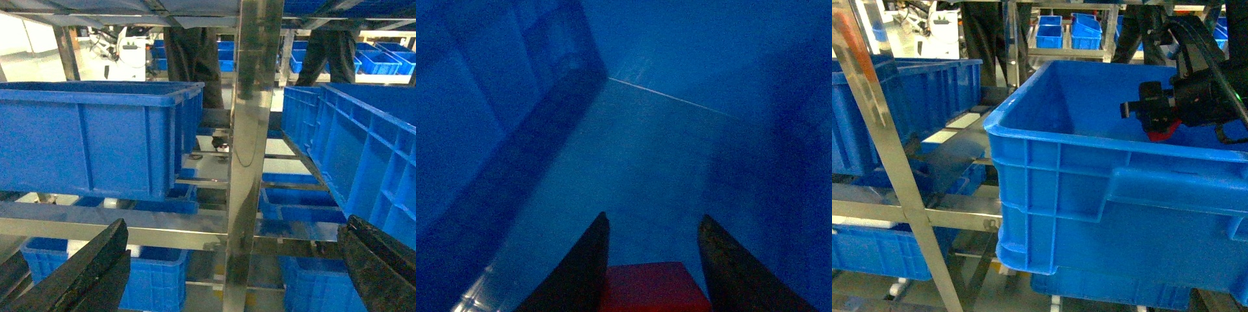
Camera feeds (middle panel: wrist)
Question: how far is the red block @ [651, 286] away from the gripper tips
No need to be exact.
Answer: About 27 millimeters.

